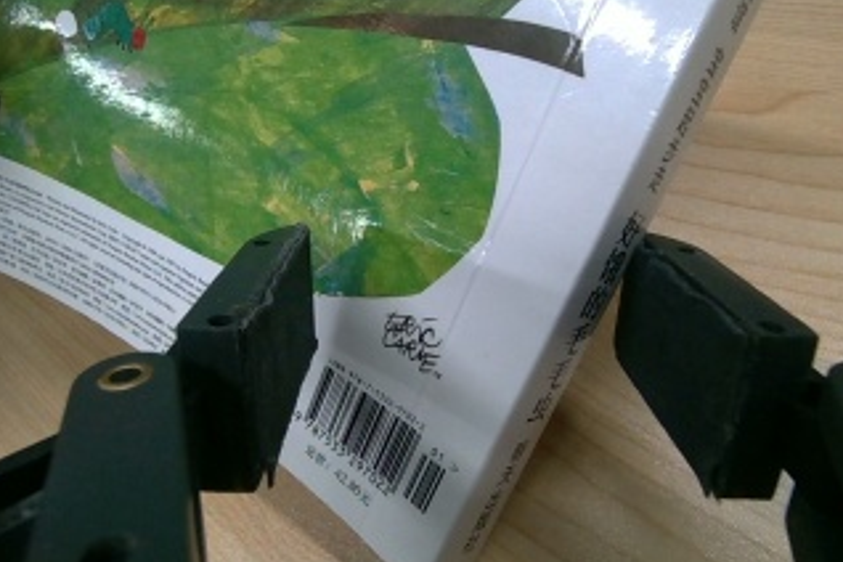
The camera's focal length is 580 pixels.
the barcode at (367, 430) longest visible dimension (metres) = 0.020
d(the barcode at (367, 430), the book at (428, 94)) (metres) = 0.055
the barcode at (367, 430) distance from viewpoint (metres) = 0.095
